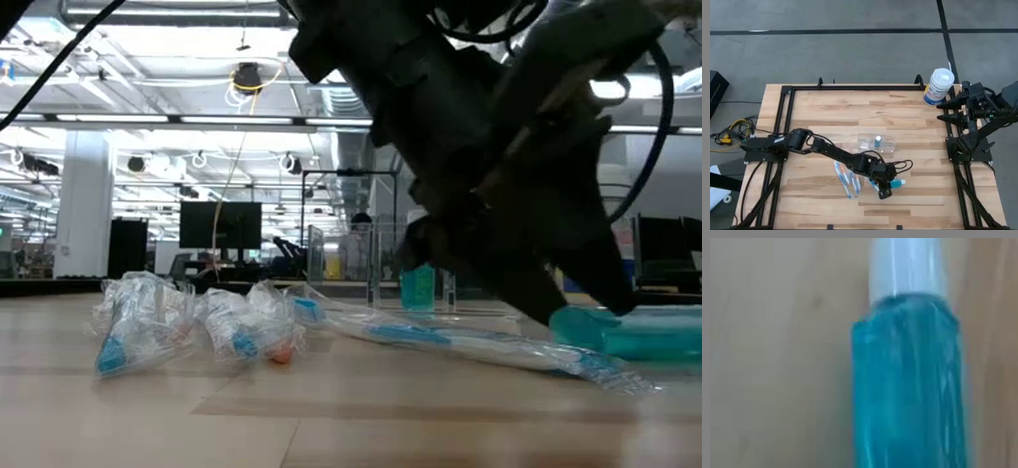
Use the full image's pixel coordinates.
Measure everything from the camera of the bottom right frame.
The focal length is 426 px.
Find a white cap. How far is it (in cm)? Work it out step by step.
Location: (907, 267)
Endpoints: (870, 267), (942, 260)
Size in pixels = sqrt((942 - 870)**2 + (267 - 260)**2) = 72 px
Physical size ~ 2.0 cm
Distance = focal length * physical size / size in pixels = 426 * 2.0 / 72 = 11.8 cm
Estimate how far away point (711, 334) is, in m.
0.115
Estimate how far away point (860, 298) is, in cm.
13.1
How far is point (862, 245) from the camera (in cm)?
13.5
